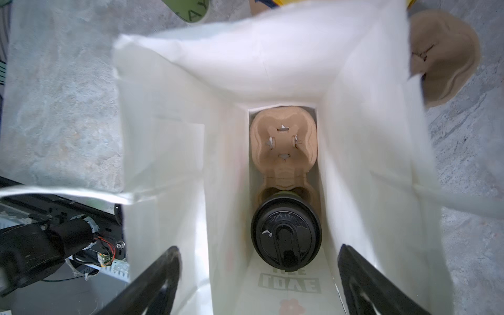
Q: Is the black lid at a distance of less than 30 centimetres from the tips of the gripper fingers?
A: Yes.
